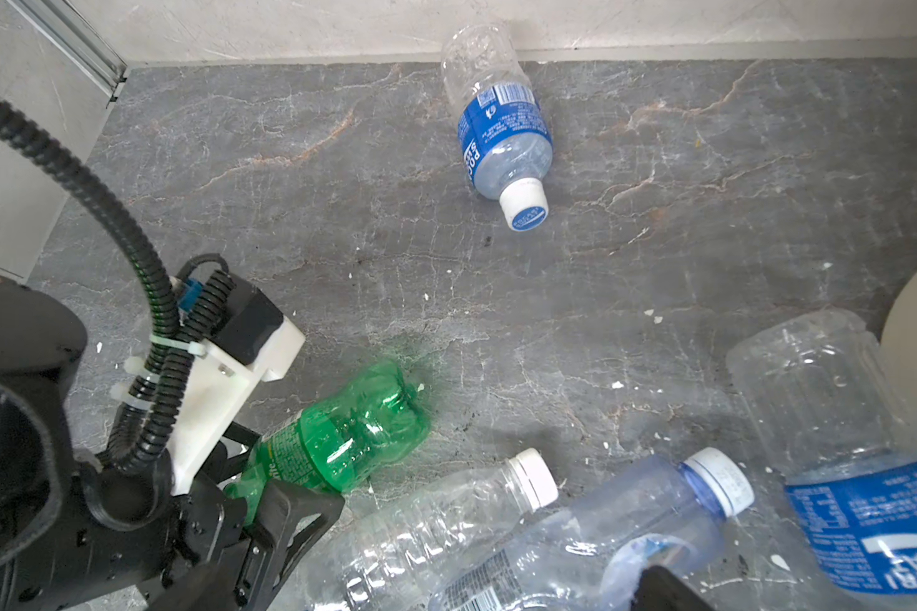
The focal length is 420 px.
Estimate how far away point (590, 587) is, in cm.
21.1
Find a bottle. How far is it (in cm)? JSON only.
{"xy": [505, 141], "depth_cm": 28.7}
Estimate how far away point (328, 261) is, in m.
0.372
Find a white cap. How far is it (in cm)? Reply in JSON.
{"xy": [714, 466], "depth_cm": 22.3}
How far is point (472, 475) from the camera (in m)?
0.275
